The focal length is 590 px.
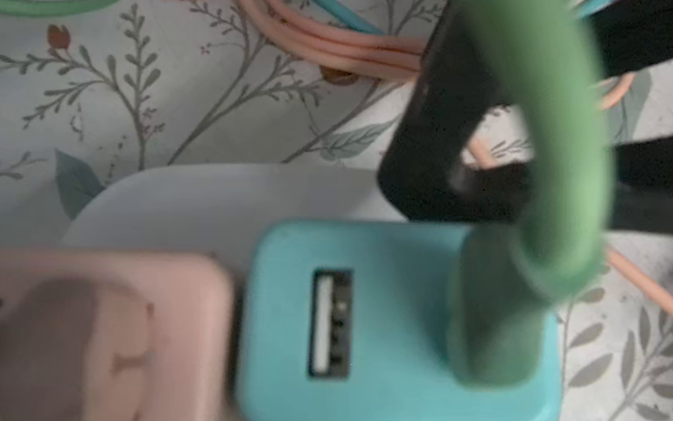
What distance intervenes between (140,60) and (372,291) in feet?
0.381

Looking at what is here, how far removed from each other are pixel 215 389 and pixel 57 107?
115mm

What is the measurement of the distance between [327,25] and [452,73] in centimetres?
9.0

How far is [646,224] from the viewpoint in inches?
3.06

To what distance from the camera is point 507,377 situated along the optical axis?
0.070m

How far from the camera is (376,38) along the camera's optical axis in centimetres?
15.9

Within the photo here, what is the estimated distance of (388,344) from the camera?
0.074 meters

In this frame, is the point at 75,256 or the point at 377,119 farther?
the point at 377,119

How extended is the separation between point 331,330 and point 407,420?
0.013 m

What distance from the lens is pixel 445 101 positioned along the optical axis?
0.080m

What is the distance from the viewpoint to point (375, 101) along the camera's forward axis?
0.161 meters

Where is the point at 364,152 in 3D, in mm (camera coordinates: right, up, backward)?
(8, 15, -159)

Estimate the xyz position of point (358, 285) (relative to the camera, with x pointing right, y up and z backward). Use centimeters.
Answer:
(0.3, -0.9, -7.6)

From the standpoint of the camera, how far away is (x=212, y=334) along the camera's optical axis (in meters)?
0.076

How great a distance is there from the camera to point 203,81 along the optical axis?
163mm

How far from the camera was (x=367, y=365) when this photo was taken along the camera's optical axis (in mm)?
74

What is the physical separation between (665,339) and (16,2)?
0.615 feet

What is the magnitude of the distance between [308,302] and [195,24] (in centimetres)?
11.3

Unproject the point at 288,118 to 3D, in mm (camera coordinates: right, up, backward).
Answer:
(-12, 24, -161)
